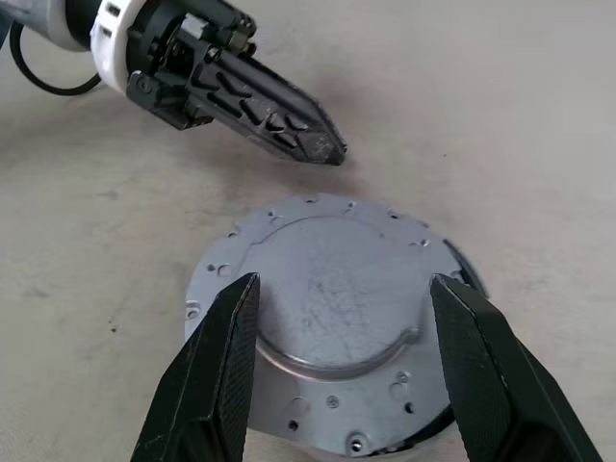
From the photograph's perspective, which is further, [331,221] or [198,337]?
[331,221]

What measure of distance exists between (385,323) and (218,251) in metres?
0.052

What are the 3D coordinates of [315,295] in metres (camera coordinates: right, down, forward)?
(0.003, 0.016, 0.095)

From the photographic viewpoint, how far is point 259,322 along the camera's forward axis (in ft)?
0.299

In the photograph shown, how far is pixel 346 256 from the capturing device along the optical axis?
0.103 meters

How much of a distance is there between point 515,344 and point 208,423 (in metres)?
0.051

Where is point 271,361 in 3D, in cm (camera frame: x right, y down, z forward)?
(-0.7, 3.0, 8.7)

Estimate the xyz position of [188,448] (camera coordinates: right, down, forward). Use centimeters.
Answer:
(-1.6, 3.0, 5.1)

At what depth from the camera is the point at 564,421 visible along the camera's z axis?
0.053 meters

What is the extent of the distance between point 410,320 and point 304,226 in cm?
4.0

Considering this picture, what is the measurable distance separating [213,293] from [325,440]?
47 millimetres

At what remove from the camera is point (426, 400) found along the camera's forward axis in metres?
0.081

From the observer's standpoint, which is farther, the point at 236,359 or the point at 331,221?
the point at 331,221

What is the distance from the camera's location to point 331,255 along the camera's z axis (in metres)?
0.103

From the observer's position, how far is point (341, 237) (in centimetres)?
10.7

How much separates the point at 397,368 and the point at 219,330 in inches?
1.64

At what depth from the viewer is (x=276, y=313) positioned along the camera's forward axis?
9.2 cm

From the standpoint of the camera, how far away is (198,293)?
0.105m

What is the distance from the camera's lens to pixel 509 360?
2.39 inches

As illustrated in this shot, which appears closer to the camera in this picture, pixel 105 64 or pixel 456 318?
pixel 456 318

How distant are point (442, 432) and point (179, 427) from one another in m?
0.057
